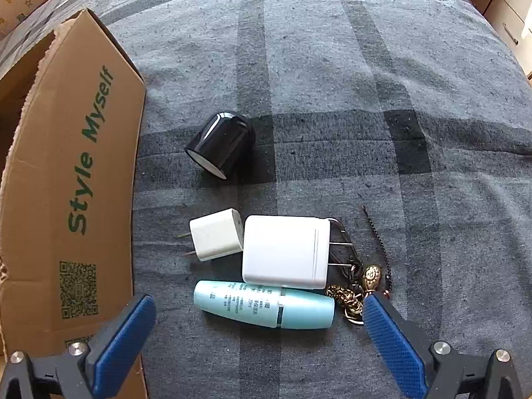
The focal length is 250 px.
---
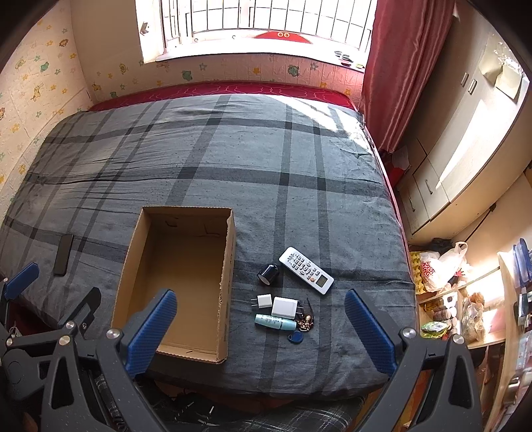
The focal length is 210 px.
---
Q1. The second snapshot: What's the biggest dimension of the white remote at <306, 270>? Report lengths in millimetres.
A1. 137 mm

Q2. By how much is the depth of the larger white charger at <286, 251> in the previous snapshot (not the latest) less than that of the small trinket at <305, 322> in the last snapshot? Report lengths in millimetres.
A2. 267 mm

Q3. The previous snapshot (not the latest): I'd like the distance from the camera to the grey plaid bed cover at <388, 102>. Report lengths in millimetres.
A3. 167 mm

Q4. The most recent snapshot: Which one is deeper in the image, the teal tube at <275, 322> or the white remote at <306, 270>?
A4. the white remote

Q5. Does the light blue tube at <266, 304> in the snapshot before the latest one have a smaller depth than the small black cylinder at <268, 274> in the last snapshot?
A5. yes

